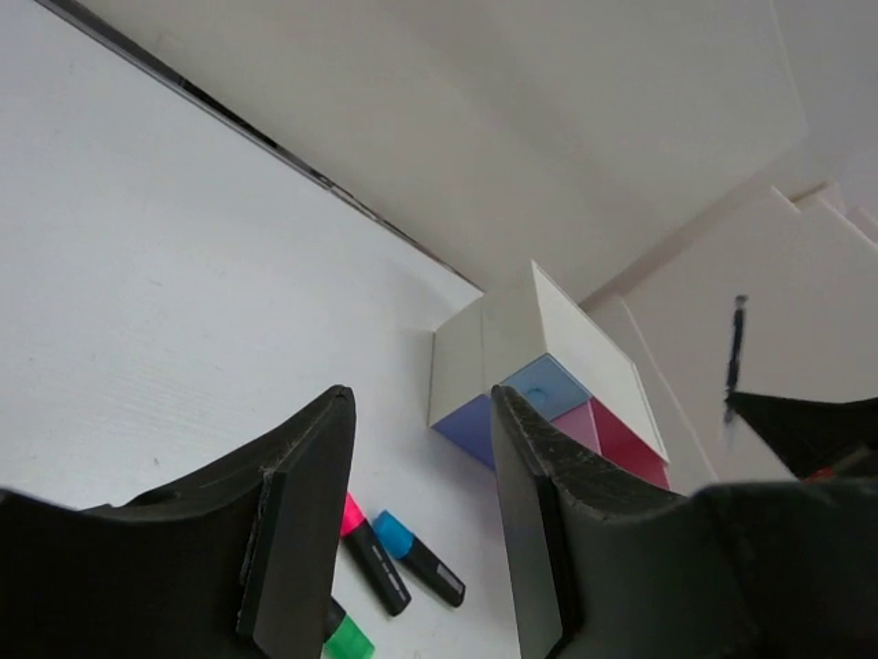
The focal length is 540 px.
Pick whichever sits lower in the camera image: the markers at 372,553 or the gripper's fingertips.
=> the markers at 372,553
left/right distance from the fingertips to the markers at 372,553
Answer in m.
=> 0.048 meters to the left
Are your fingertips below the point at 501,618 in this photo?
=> no
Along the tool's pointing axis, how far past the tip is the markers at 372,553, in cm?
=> ~4.8 centimeters
